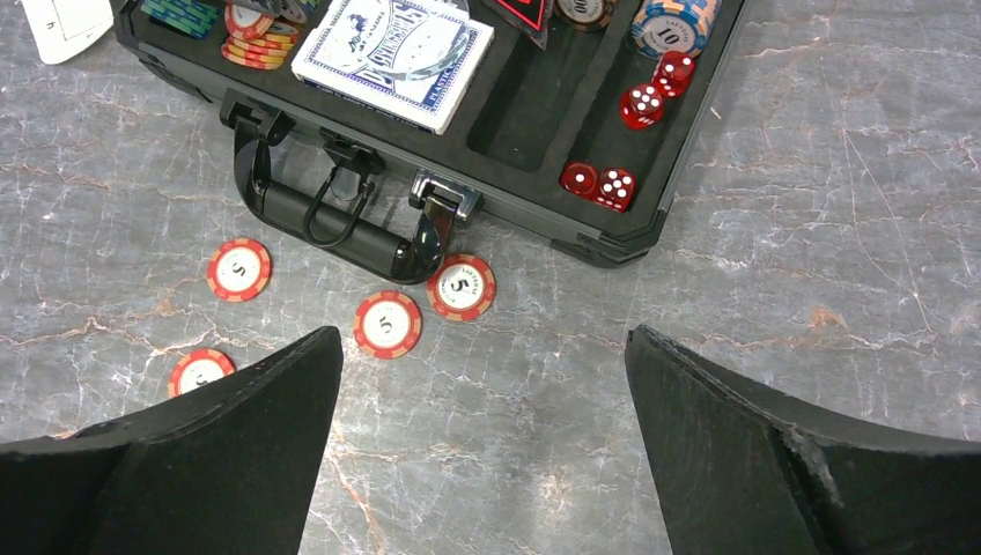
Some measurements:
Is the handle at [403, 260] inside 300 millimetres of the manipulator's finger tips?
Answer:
yes
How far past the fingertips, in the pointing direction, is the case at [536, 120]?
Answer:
approx. 16.6 centimetres
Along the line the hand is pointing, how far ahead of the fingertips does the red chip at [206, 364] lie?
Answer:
approx. 6.3 centimetres
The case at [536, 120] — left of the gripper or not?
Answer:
no
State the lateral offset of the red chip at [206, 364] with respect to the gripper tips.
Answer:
left: 16.3 centimetres
